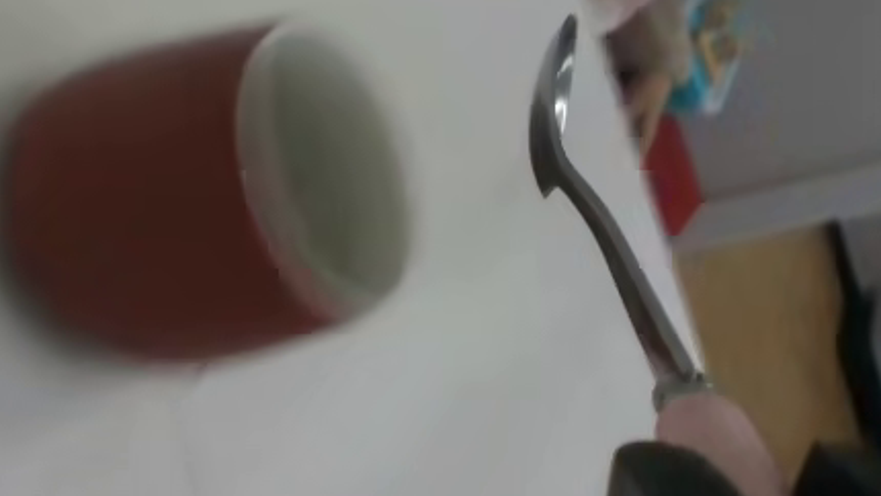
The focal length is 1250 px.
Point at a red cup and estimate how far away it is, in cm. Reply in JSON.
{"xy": [201, 199], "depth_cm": 28.7}
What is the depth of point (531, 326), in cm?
61.9
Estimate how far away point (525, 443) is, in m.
0.591
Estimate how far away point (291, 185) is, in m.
0.318
